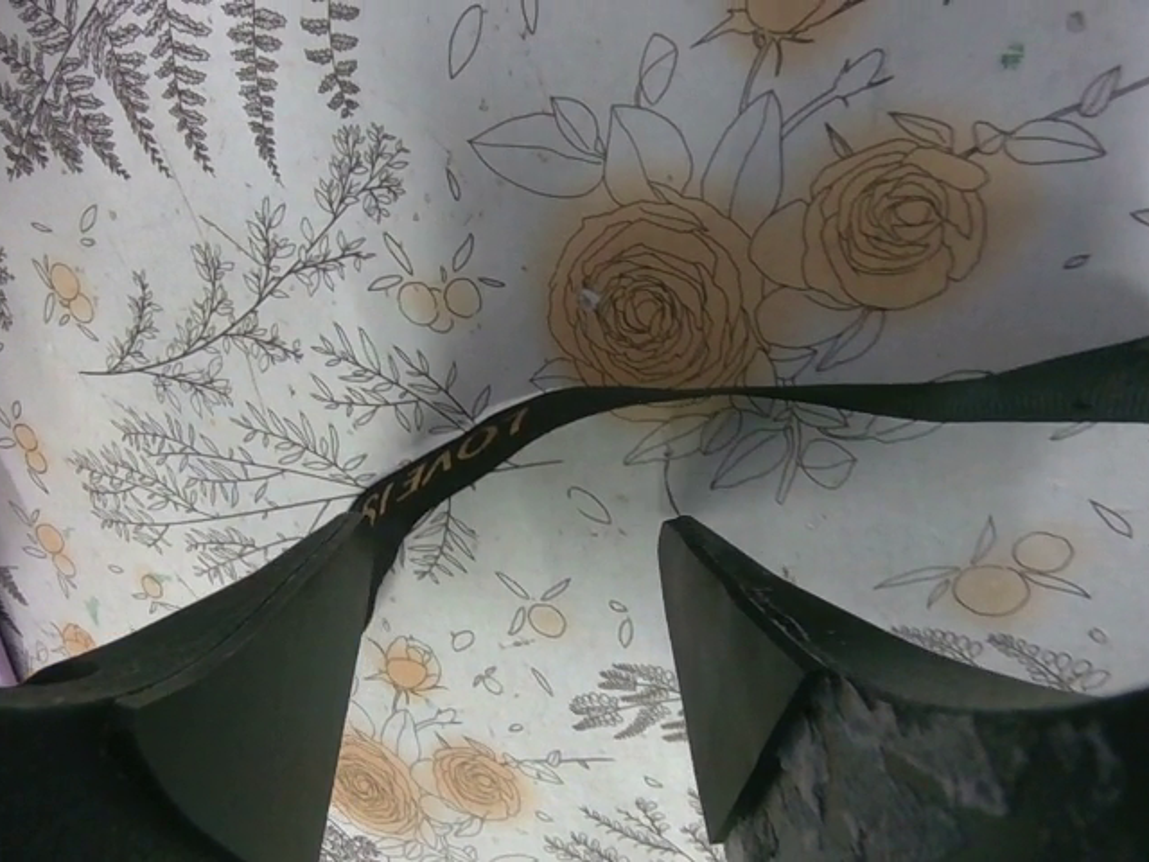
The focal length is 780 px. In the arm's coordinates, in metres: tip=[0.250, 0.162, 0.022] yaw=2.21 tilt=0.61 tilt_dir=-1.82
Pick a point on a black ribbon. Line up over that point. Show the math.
Black ribbon: pixel (1142, 381)
Where the gripper would land: (550, 494)
Error right in the picture ≈ 0.094 m
Error up in the picture ≈ 0.038 m
Picture right, in the arm's axes = (cos(yaw), sin(yaw)) = (cos(2.21), sin(2.21)) = (-0.597, 0.803)
Picture up, in the arm's axes = (-sin(yaw), cos(yaw)) = (-0.803, -0.597)
Move = error right × picture right + error up × picture up = 0.094 × (-0.597, 0.803) + 0.038 × (-0.803, -0.597) = (-0.087, 0.053) m
Goal = tip + move = (0.250, 0.162) + (-0.087, 0.053) = (0.163, 0.215) m
Length of the move = √((-0.087)² + 0.053²) = 0.102 m
Lined up before moving (within 0.02 m)? 0.102 ≥ 0.02, so no
